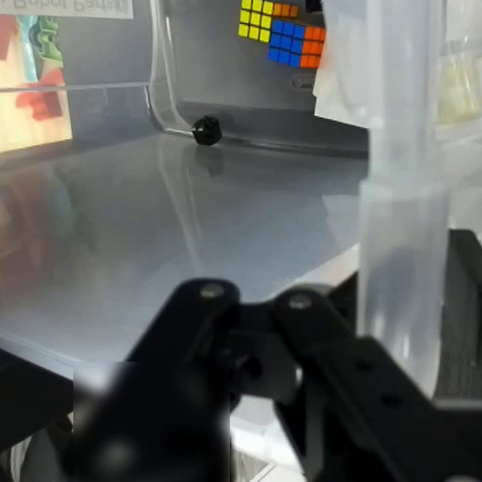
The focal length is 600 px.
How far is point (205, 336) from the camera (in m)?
0.114
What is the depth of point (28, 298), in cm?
24.7
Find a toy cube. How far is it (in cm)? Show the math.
Location: (296, 41)
Edge pixels: (292, 66), (300, 24)
Size in the image = sqrt((300 - 292)**2 + (66 - 24)**2) = 43 px
Real size ~ 2.8 cm
Depth = focal length * real size / size in the image = 600 * 2.8 / 43 = 39.1 cm
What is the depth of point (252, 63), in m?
0.448
